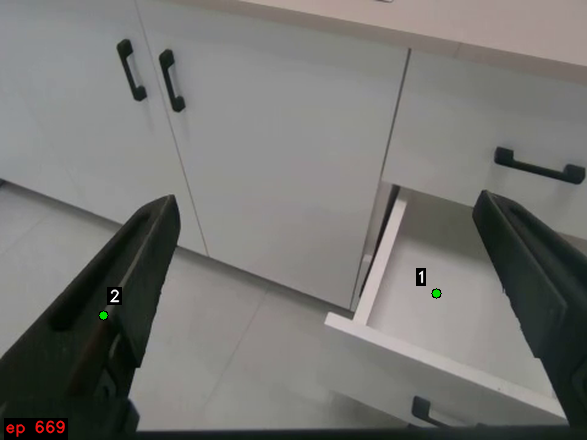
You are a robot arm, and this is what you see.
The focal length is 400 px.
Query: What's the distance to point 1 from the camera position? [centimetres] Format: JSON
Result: {"result_cm": 69.7}
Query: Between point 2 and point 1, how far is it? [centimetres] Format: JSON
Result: {"result_cm": 68.5}
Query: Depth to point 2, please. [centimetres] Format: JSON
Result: {"result_cm": 8.2}
